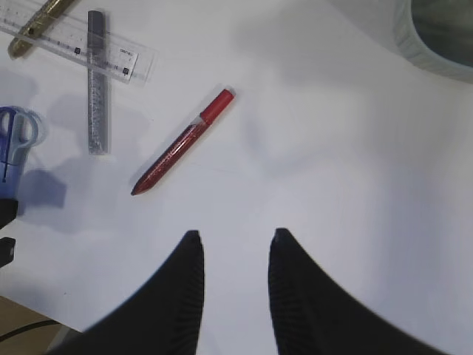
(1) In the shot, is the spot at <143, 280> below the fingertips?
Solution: Yes.
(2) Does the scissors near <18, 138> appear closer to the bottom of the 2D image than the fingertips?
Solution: No.
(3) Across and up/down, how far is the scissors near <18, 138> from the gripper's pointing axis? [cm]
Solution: You'd move 21.3 centimeters to the left and 5.7 centimeters down.
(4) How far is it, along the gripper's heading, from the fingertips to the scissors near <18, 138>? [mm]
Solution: Approximately 253 millimeters.
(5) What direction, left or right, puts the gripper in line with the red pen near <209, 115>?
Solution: Looks like left.
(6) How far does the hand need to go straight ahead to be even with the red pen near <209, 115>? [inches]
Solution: Roughly 8.1 inches ahead of the tips.
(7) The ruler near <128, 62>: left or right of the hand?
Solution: Left.
